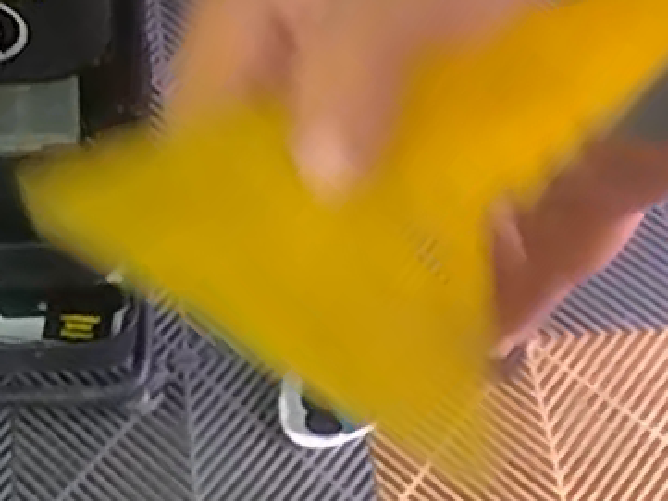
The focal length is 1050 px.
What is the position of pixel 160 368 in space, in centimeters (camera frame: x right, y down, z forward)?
(-19.2, 13.1, 114.5)

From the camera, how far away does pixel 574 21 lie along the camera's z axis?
283mm

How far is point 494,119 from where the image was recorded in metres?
0.266

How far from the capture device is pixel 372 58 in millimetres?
243

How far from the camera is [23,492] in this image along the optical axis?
1095mm

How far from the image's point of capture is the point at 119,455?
3.712 ft

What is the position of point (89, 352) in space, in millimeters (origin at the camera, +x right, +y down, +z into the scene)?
(-246, 103, 1038)

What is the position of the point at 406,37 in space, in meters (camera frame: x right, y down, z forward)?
(0.015, -0.048, 0.247)

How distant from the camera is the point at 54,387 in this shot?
41.13 inches

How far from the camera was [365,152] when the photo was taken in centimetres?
24.5

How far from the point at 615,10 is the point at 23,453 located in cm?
95.7

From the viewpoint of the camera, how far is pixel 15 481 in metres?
1.099

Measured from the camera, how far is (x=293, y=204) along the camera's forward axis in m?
0.250
